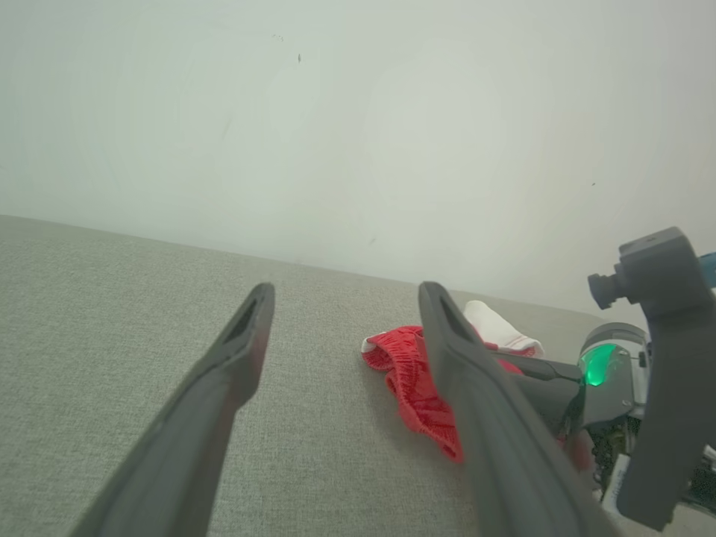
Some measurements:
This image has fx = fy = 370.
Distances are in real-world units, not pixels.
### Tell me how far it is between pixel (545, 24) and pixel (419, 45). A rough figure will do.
20 centimeters

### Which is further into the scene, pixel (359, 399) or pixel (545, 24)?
pixel (545, 24)

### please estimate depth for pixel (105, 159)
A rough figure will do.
52 centimeters

